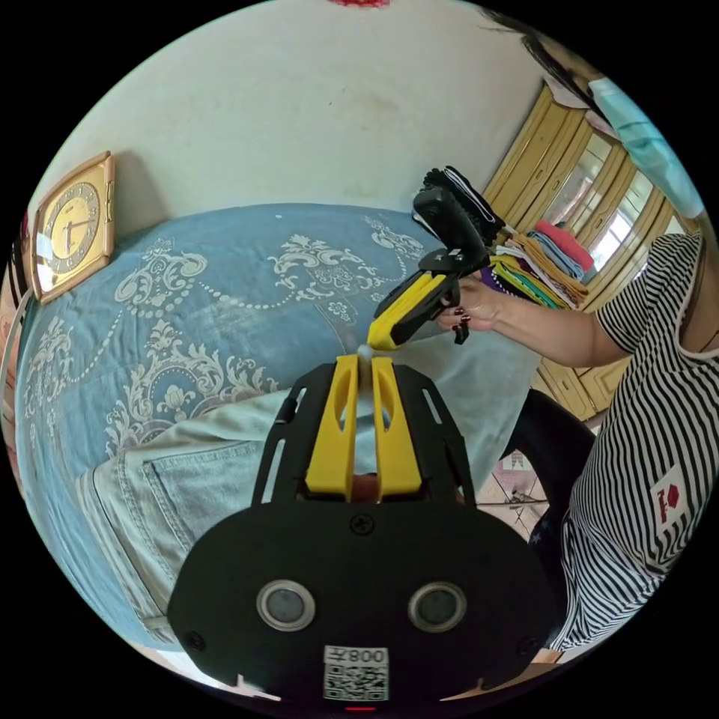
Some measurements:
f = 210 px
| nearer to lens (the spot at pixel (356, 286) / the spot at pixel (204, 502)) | The spot at pixel (204, 502). |
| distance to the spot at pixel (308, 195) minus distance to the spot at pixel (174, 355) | 0.602 meters. |
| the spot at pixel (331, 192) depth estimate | 1.057 meters. |
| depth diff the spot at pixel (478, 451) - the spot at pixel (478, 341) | -0.259 meters. |
